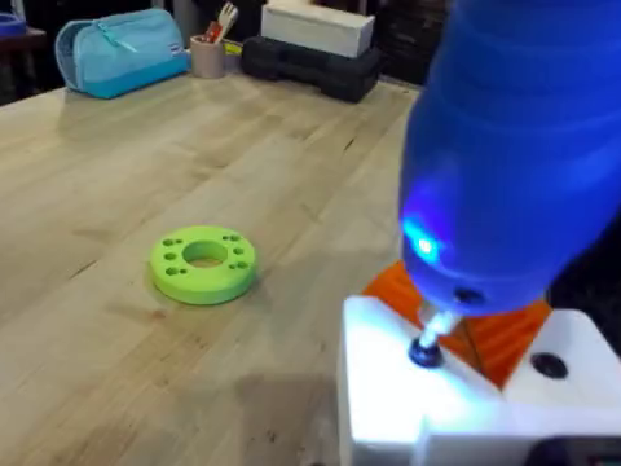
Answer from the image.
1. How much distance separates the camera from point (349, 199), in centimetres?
It's roughly 56.5 cm from the lens.
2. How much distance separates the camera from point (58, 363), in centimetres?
It's roughly 33.0 cm from the lens.
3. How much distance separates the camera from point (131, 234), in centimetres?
It's roughly 45.5 cm from the lens.
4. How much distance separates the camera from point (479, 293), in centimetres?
It's roughly 10.1 cm from the lens.
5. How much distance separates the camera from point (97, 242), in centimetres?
It's roughly 44.0 cm from the lens.
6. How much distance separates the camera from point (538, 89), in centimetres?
It's roughly 7.3 cm from the lens.
